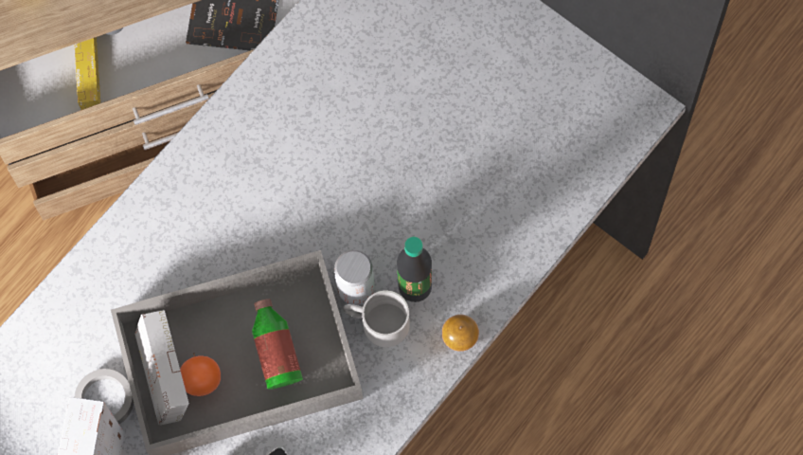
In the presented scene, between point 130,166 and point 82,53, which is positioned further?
point 130,166

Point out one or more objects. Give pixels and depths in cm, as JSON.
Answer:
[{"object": "mug", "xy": [383, 318], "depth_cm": 347.3}, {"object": "bottle", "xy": [275, 347], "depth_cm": 337.4}]

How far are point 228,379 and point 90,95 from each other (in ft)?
2.779

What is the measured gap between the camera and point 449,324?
341.5cm

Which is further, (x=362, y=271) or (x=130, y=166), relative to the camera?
(x=130, y=166)

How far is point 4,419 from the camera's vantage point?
3.430 m

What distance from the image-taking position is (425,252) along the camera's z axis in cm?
334.7

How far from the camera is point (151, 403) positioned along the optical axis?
3432mm

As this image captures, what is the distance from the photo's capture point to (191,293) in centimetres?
343.2

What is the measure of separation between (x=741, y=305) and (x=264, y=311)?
4.639 feet

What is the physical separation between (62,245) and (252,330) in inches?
47.16

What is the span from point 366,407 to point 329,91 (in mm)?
600

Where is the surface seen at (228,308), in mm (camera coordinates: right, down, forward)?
(-307, 144, 3485)

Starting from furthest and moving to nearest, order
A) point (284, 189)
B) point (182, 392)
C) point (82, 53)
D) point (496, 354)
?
point (496, 354) → point (82, 53) → point (284, 189) → point (182, 392)

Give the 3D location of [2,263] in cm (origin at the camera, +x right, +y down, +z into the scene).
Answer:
(-90.7, 8.3, 446.3)

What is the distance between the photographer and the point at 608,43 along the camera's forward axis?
3.611m

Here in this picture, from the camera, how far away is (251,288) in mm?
3496

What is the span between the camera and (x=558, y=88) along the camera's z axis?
3614 millimetres
